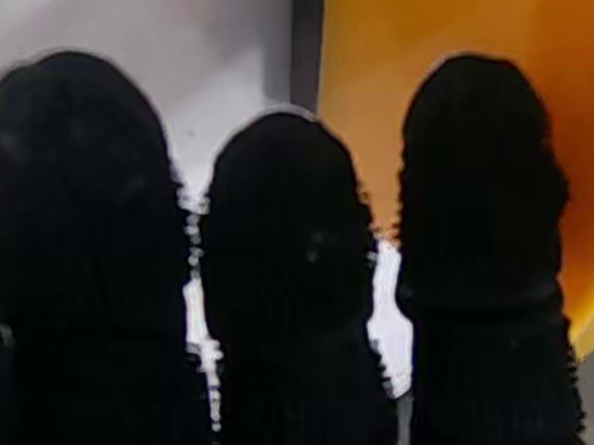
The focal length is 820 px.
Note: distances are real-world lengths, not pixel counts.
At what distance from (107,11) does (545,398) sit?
83 mm

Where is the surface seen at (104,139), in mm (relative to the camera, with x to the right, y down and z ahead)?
(-20, -9, 87)

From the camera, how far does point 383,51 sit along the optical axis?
0.439ft

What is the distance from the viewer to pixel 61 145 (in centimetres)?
8.5

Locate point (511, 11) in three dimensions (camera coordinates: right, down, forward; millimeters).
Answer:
(28, -28, 109)

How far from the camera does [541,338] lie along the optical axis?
0.320 feet

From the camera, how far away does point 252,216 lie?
0.310ft

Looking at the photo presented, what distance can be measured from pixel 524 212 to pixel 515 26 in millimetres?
28

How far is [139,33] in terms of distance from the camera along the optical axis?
131 millimetres

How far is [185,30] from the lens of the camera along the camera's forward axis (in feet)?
0.449

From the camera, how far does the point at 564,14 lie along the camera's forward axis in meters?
0.103

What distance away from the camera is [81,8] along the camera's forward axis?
0.120 metres

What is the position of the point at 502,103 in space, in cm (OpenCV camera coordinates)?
(2.5, -1.4, 9.9)

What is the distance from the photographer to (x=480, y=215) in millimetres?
96
